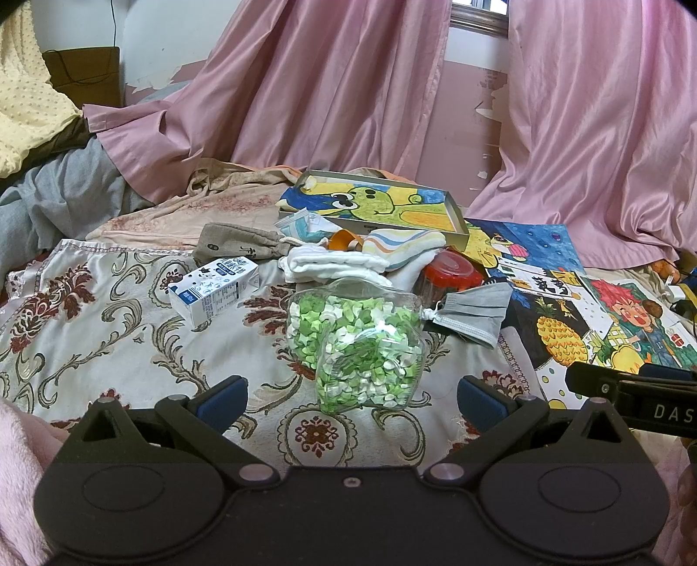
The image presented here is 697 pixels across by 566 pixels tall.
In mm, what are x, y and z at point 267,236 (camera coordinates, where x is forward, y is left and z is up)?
(461, 124, 95)

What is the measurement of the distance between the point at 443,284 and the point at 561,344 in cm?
20.5

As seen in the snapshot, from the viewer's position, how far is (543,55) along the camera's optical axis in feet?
1.797

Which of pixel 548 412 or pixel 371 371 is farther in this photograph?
pixel 371 371

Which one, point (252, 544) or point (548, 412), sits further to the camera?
point (548, 412)

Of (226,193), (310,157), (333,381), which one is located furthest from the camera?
(310,157)

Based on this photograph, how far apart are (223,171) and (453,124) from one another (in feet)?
2.107

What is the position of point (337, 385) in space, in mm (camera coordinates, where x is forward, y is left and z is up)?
(273, 13, -72)

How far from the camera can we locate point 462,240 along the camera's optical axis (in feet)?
1.920

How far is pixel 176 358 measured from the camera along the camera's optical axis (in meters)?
0.309

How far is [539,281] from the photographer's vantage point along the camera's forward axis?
21.15 inches

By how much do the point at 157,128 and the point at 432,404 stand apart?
0.716 meters

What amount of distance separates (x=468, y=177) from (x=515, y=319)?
60.5 centimetres

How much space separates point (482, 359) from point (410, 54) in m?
0.738

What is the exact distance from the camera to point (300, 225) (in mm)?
472

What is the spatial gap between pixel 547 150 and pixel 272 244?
0.717 m

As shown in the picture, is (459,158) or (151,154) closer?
(151,154)

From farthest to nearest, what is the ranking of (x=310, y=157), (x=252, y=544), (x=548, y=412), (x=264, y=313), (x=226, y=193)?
(x=310, y=157) > (x=226, y=193) > (x=264, y=313) > (x=548, y=412) > (x=252, y=544)

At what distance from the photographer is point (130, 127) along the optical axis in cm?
50.2

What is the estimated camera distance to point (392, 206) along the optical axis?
2.383 ft

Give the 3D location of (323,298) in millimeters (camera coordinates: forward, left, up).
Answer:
(307, 27, 3)

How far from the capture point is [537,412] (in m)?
0.078

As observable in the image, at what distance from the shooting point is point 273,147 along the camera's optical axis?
740 millimetres
